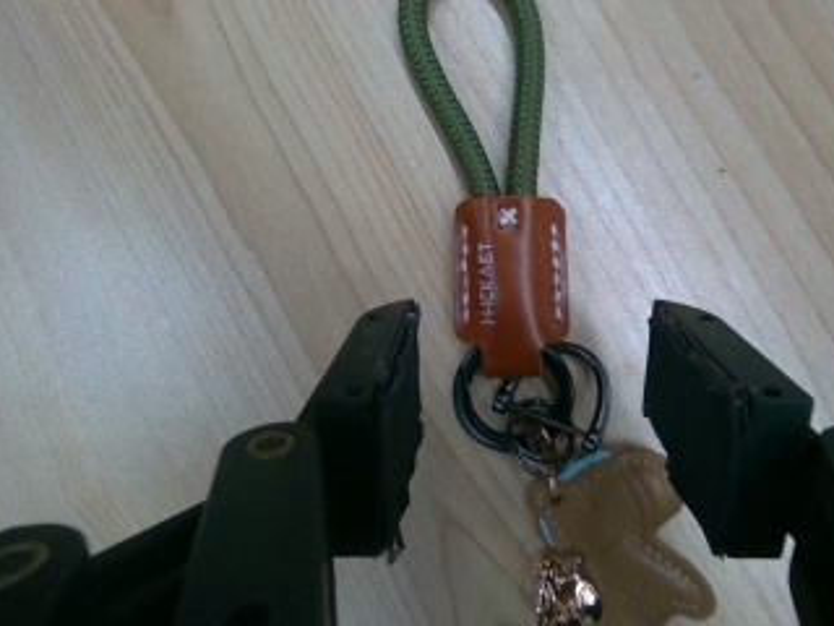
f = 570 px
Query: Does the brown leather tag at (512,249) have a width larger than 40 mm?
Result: No
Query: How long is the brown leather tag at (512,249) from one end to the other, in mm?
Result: ~39 mm
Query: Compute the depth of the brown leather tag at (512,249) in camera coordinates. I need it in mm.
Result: ~123 mm
